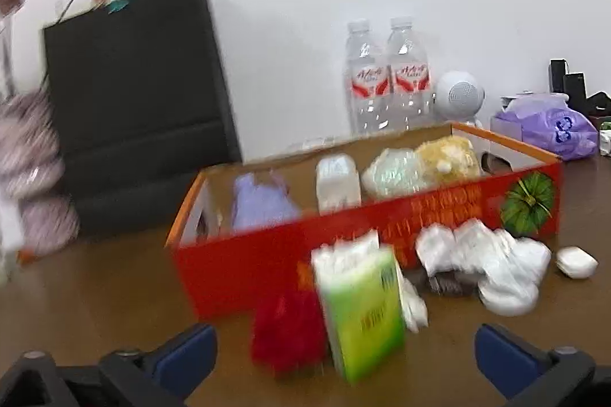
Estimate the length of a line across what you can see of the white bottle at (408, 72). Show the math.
Physical span ≈ 5.7 cm
Opposite edges: (390, 73), (429, 71)
Apparent span = √((429 − 390)² + (73 − 71)²) = 39 px
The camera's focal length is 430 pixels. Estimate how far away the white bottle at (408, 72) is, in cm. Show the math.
Distance from the camera = focal length × physical span ÷ apparent span = 430 × 5.7 ÷ 39 = 62.8 cm
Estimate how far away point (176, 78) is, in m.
0.487
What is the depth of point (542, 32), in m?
0.655
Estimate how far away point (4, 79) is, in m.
0.438
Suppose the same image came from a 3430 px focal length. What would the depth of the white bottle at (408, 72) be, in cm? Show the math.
Distance from the camera = focal length × physical span ÷ apparent span = 3430 × 5.7 ÷ 39 = 501.3 cm
